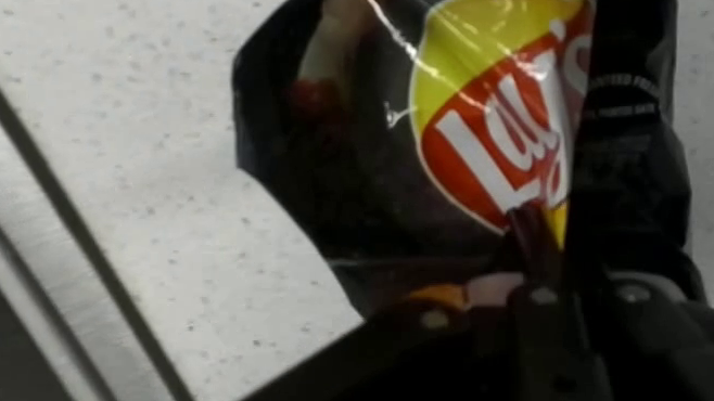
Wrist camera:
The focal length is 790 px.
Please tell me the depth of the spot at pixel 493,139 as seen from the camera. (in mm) 147
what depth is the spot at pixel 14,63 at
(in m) 0.293
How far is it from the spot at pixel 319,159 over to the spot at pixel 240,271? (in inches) 6.4
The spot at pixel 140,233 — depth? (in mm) 314
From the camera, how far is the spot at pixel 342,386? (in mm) 104
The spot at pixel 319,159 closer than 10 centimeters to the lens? No.
